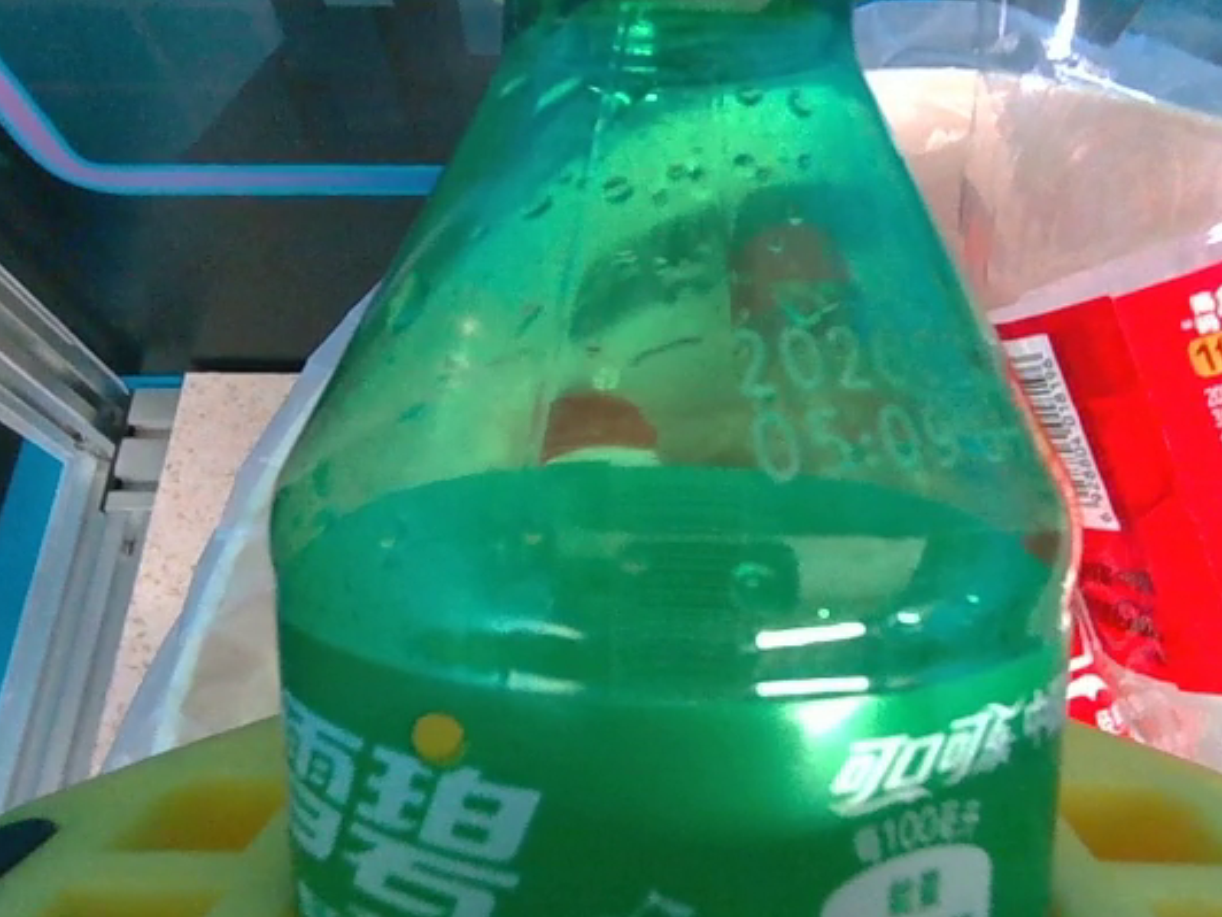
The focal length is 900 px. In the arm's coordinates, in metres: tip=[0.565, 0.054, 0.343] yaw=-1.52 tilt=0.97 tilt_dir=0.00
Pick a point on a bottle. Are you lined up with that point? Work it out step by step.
Bottle: at (674, 543)
Spot straight below the gripper: (668, 734)
Error right in the picture: about -0.003 m
Error up in the picture: about 0.003 m
Picture right, in the arm's axes = (cos(yaw), sin(yaw)) = (cos(-1.52), sin(-1.52)) = (0.051, -0.999)
Picture up, in the arm's axes = (-sin(yaw), cos(yaw)) = (0.999, 0.051)
Move = error right * picture right + error up * picture up = -0.003 * (0.051, -0.999) + 0.003 * (0.999, 0.051) = (0.003, 0.003) m
Target = tip + move = (0.565, 0.054) + (0.003, 0.003) = (0.568, 0.057) m
Distance to move = sqrt(0.003^2 + 0.003^2) = 0.004 m
Lined up (within 0.02 m)? 0.004 < 0.02, so yes
